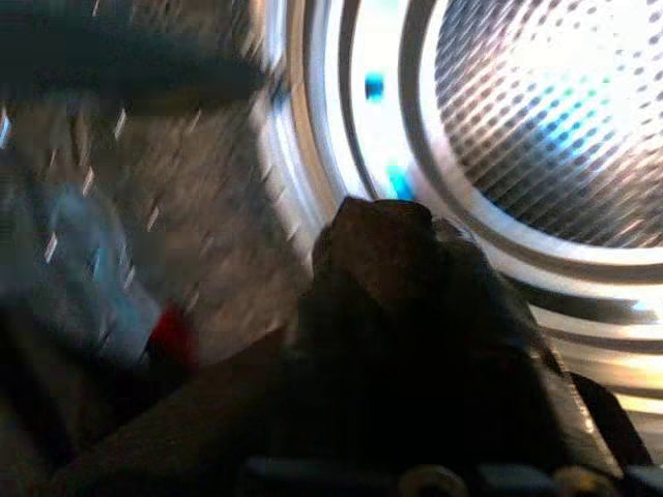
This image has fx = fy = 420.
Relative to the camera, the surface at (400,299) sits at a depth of 75 mm.
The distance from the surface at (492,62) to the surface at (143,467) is 434 mm.
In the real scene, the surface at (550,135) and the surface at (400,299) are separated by 386 mm, point to point.
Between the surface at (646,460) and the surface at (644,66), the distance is 391 mm.
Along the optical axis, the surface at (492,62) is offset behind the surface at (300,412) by 324 mm.
